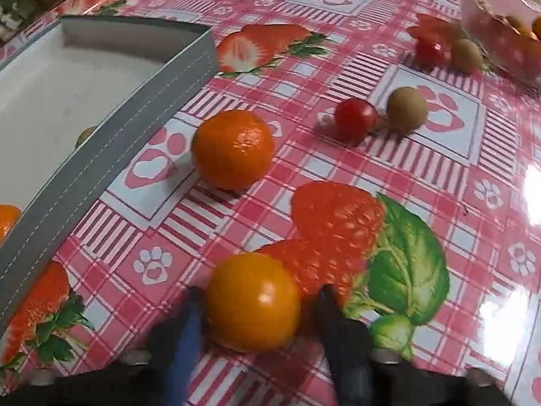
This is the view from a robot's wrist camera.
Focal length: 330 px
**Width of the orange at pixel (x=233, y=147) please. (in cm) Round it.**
Approximately 4 centimetres.

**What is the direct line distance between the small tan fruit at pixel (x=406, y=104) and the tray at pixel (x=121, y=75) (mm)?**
Approximately 197 millimetres.

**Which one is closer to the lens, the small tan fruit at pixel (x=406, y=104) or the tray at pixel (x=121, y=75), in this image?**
The small tan fruit.

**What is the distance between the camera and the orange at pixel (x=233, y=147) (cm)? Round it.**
Approximately 13 centimetres.

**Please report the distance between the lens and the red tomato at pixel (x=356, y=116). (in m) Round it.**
Approximately 0.15 metres.

